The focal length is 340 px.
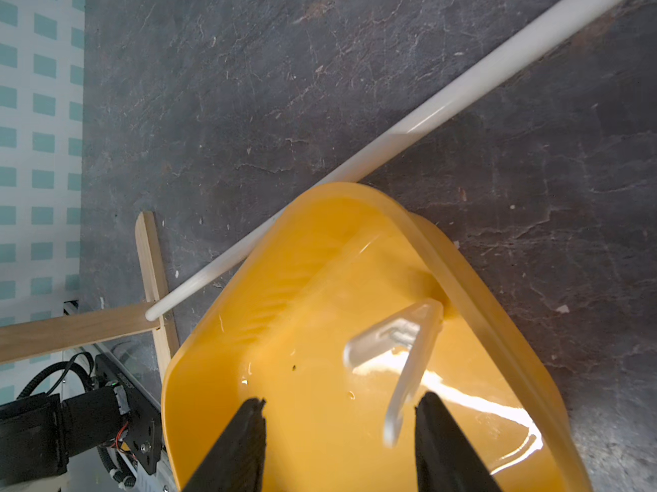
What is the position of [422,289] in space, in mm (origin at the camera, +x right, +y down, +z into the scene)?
(51, 22, 184)

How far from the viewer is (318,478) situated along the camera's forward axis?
0.790 ft

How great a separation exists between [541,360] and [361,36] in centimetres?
19.5

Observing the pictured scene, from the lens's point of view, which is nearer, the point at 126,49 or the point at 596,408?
the point at 596,408

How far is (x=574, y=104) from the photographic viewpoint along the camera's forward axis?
0.140 metres

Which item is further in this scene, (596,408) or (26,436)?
(26,436)

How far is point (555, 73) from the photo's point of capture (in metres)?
0.144

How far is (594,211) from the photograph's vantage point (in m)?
0.138

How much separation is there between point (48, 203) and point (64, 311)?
7.64 inches

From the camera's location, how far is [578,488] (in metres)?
0.098

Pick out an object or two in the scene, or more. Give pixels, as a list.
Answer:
- pale clothespin (417,364)

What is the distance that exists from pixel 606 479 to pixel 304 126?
0.238 meters

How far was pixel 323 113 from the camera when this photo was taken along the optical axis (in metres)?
0.229

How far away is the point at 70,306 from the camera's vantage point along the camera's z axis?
644 mm

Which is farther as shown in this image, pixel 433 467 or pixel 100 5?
pixel 100 5

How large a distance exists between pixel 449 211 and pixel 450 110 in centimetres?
4.8

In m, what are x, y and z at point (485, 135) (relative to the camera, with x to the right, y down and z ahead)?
(0.078, -0.052, 0.163)

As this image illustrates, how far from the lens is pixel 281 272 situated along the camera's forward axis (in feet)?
0.654
